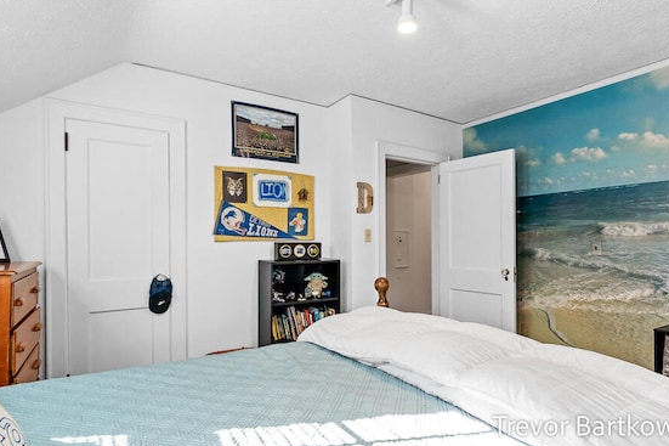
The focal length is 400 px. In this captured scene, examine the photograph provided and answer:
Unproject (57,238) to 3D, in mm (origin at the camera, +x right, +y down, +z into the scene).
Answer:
(-1701, 99, 2477)

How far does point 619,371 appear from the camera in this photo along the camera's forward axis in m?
1.17

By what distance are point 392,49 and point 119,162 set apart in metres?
1.95

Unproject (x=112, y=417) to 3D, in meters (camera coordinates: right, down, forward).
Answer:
(-0.66, 0.58, 1.19)

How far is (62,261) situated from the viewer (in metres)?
2.48

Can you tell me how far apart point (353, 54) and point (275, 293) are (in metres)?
1.84

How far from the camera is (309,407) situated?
4.05 feet

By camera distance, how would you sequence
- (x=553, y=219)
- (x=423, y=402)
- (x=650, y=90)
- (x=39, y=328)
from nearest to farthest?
(x=423, y=402), (x=39, y=328), (x=650, y=90), (x=553, y=219)

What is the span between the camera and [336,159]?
352 cm

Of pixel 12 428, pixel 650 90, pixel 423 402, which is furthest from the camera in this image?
pixel 650 90

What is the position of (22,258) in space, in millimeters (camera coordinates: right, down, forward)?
(-1839, 209, 2378)

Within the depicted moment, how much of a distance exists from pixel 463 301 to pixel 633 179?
1.68 m

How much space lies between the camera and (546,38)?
2.40m

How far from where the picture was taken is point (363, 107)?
3400mm

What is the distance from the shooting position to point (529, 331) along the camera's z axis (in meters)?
3.43

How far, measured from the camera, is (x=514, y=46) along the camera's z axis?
251 centimetres

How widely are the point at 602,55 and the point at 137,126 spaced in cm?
317

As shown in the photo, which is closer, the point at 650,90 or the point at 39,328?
the point at 39,328

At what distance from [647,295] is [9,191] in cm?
419

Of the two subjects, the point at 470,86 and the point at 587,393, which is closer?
the point at 587,393

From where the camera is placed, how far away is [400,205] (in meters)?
5.09

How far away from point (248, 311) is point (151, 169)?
1277mm
